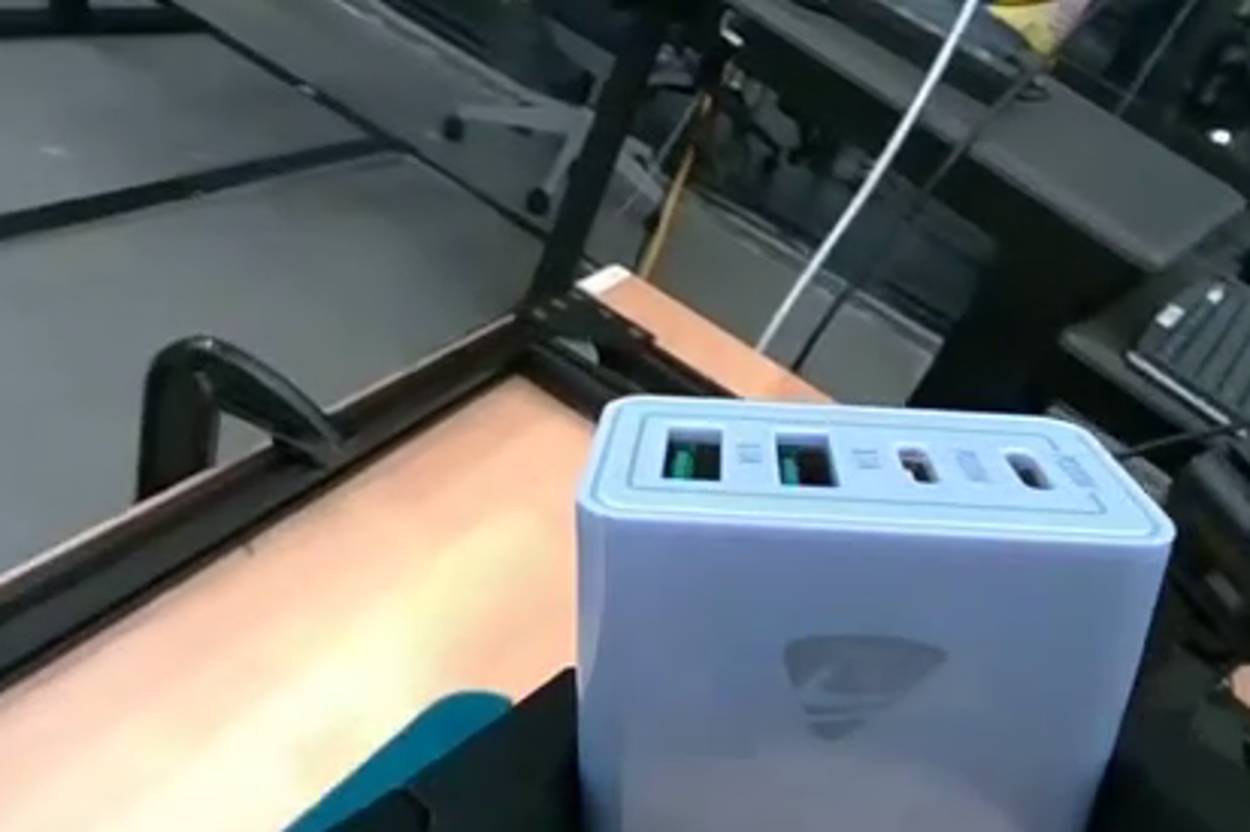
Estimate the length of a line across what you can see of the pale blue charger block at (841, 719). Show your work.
Real size ≈ 4.5 cm
Edges: (580, 705), (1118, 735)
Size in the image = √((1118 − 580)² + (735 − 705)²) = 539 px
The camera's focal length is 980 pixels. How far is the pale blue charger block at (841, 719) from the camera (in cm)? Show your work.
Distance = focal length × real size ÷ size in the image = 980 × 4.5 ÷ 539 = 8.2 cm
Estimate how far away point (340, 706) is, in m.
0.330
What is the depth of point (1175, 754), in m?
0.082
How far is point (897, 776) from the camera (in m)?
0.083
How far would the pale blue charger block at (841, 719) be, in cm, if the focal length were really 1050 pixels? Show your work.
Distance = focal length × real size ÷ size in the image = 1050 × 4.5 ÷ 539 = 8.8 cm
